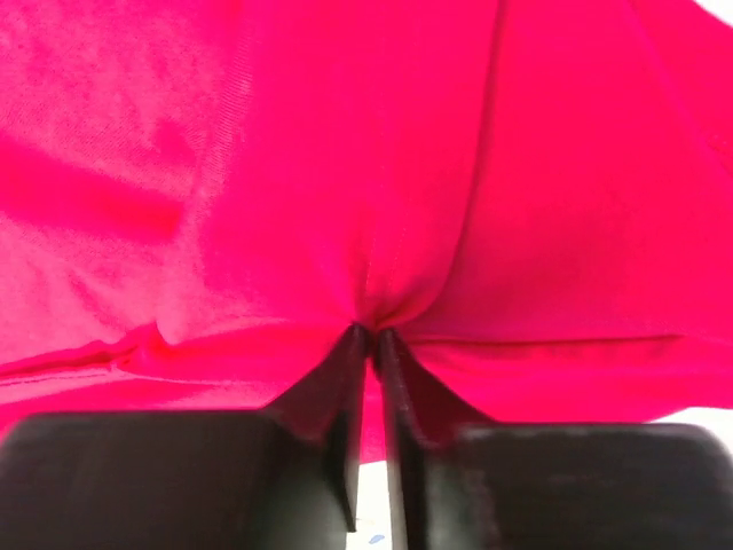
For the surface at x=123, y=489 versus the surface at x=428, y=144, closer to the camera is the surface at x=123, y=489.
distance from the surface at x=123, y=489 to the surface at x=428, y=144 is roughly 99mm
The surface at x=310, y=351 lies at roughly 154mm from the camera.
